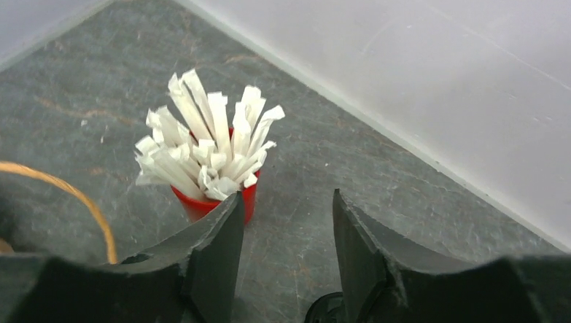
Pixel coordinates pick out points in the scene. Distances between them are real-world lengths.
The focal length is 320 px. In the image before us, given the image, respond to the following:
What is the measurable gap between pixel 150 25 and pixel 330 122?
0.418 m

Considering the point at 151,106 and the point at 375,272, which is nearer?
the point at 375,272

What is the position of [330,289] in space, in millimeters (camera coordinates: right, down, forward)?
(68, 193, 469)

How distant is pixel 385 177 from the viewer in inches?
22.21

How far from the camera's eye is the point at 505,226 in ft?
1.814

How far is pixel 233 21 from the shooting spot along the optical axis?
66.6 centimetres

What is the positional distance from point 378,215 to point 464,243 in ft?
0.512

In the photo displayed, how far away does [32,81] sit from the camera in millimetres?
559

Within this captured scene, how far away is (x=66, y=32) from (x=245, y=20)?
0.344 metres

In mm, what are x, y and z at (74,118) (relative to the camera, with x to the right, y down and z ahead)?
(-357, -73, 538)

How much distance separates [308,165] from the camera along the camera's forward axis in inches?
21.85

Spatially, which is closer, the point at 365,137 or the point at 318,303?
the point at 318,303

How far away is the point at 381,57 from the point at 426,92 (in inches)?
3.73

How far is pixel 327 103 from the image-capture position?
61.9cm

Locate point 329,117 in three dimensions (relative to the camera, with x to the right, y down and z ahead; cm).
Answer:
(8.4, -8.4, 60.5)

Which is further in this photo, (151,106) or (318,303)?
(151,106)

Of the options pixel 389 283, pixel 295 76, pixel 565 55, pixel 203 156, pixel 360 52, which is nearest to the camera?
pixel 389 283

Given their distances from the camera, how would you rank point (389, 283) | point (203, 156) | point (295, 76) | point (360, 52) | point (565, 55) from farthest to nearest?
point (295, 76), point (360, 52), point (565, 55), point (203, 156), point (389, 283)

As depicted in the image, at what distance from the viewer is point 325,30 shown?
1.803ft

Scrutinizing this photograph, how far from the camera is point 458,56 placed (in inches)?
17.46

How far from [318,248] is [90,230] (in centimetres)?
34.1

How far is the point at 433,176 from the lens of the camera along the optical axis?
578 mm

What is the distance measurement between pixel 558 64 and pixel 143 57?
2.153 feet
